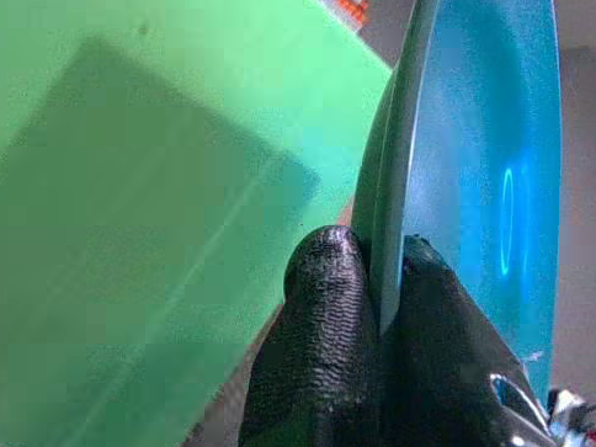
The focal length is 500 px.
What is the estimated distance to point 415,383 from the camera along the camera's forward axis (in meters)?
0.064

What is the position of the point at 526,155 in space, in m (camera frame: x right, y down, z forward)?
(0.098, -0.029, 0.210)

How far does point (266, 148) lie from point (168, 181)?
0.097 m

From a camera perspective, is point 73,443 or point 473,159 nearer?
point 473,159

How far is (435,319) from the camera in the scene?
6.8 cm

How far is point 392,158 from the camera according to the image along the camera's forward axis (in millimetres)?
78

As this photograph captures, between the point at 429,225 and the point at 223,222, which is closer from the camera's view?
the point at 429,225

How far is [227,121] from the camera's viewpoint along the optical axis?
46.3cm

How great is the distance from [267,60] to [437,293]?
42.8 centimetres

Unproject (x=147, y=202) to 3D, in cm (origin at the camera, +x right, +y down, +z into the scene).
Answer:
(-13.3, -1.9, 45.2)

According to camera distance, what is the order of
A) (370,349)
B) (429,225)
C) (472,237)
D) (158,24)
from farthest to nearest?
(158,24), (472,237), (429,225), (370,349)

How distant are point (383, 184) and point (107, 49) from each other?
397 mm

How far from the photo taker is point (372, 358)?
0.066 metres

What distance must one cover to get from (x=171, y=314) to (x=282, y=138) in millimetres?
198

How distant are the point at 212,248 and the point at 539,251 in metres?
0.324

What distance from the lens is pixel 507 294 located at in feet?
0.717

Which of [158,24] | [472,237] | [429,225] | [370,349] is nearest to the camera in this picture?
[370,349]

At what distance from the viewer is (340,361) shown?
6.1 centimetres

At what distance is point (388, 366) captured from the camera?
7.0 centimetres

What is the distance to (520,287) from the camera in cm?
22.2

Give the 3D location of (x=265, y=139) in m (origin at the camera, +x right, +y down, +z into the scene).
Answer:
(-0.031, -0.080, 0.482)

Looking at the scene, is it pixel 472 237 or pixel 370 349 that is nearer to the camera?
pixel 370 349
